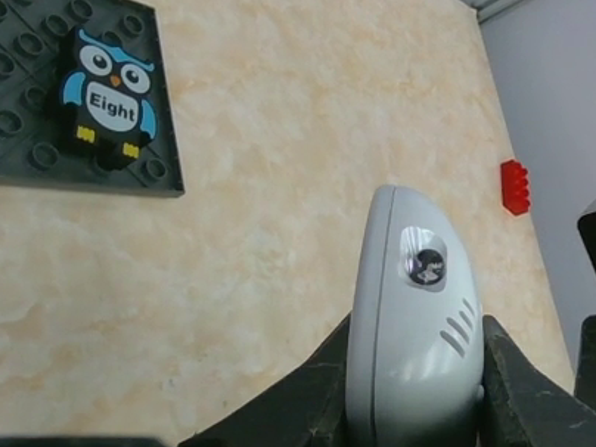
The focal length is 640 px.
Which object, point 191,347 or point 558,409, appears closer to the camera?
point 558,409

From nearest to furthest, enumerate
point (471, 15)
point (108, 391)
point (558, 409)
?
point (558, 409), point (108, 391), point (471, 15)

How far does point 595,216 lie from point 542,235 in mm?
648

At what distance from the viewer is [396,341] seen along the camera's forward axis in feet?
0.292

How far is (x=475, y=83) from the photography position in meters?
0.812

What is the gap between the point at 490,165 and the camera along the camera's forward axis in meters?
0.766

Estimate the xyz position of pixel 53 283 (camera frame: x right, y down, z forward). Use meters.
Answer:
(-0.122, 0.031, 0.353)

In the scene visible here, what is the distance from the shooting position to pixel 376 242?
100 mm

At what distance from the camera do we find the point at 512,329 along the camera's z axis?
0.680m

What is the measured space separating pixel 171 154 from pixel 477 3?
0.671 meters

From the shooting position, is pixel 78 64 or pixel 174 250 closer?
pixel 78 64

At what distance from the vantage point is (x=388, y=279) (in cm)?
9.5

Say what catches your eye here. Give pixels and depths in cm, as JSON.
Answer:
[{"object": "white remote control", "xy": [416, 335], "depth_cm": 8.9}]

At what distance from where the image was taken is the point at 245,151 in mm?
479

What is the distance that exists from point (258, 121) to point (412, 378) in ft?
1.396

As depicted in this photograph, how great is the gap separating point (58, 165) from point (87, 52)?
0.064 m

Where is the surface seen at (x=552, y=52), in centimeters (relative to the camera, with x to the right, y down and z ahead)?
(35.9, -24.4, 86.1)

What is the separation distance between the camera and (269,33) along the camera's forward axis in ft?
1.773
